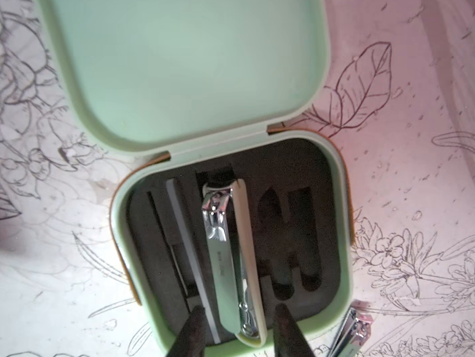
depth to the mint-green case at pixel (183, 70) ... 98 mm
the mint-green case at pixel (183, 70) left-right offset ... 26 mm left
